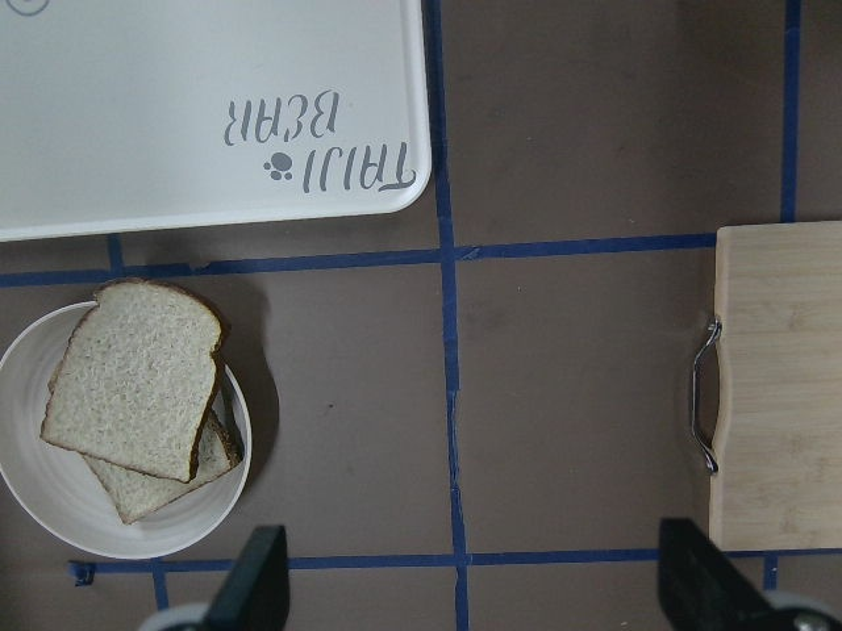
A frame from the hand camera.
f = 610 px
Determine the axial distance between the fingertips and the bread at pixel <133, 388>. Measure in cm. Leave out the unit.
26.1

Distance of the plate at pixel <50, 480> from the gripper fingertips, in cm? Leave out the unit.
44.5

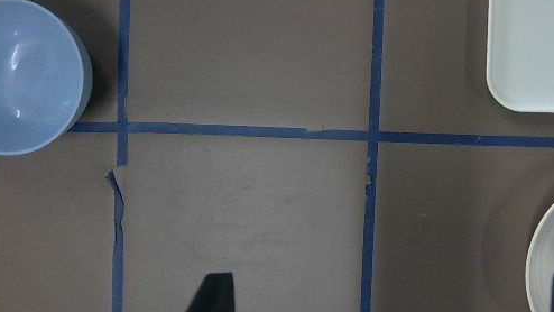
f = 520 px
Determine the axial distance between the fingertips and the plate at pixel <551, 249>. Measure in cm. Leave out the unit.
32.4

